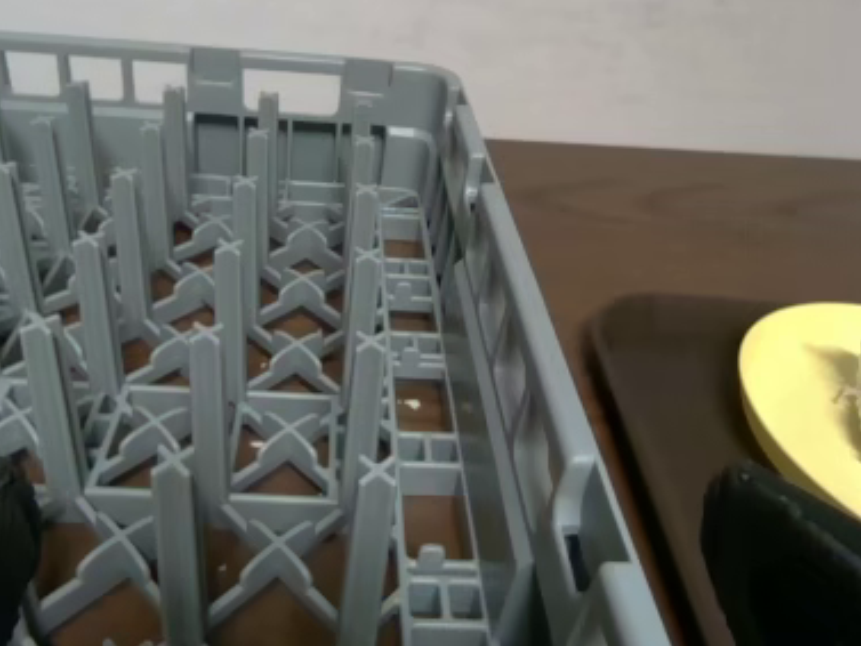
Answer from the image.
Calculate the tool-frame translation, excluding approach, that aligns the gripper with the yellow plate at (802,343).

23.1 cm right; 14.7 cm down

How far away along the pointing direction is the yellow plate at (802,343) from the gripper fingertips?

25.5 cm

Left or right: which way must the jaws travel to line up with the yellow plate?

Right

